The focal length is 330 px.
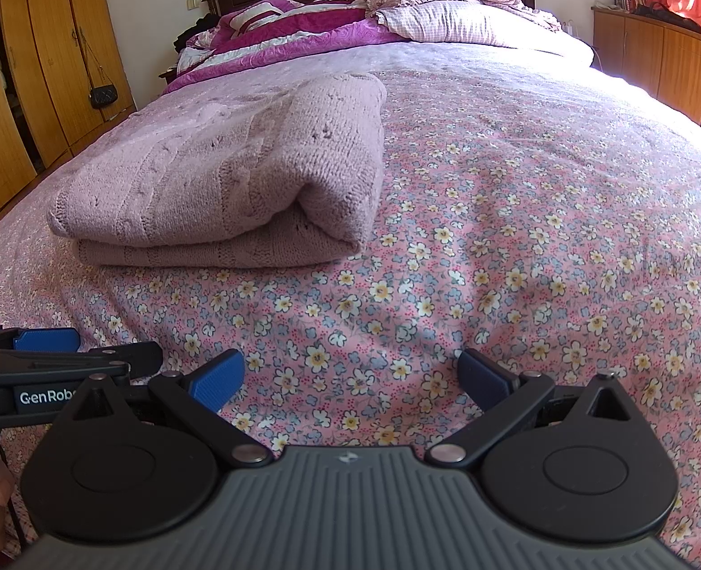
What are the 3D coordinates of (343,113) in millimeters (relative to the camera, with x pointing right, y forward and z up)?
(-4, 167, 94)

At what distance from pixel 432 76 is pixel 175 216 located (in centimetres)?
49.5

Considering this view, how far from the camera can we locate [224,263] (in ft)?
0.597

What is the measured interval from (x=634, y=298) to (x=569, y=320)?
47 mm

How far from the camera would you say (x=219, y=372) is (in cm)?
10.5

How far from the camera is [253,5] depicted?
1345mm

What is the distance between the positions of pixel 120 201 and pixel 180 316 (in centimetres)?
8.3

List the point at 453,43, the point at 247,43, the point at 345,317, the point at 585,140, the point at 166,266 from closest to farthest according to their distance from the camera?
the point at 345,317
the point at 166,266
the point at 585,140
the point at 453,43
the point at 247,43

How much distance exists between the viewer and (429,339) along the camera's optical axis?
0.150 metres

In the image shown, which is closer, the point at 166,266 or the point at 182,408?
the point at 182,408

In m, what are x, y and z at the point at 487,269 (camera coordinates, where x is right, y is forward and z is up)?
(0.074, 0.171, 0.008)

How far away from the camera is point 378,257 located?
183 millimetres

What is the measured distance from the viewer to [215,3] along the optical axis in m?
1.510

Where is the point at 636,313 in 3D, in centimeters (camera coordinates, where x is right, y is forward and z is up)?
(15.1, 12.9, -1.7)

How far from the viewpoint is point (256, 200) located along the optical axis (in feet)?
0.508

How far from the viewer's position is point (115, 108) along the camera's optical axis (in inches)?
73.11

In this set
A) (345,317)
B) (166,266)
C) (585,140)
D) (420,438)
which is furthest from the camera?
(585,140)

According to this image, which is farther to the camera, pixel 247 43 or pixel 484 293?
pixel 247 43

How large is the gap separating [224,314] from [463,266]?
13.0 centimetres

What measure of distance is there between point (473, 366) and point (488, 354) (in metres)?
0.042

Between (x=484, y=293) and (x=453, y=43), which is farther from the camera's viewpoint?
(x=453, y=43)

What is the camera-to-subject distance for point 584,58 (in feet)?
3.018

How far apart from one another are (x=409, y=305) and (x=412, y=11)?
4.249 feet
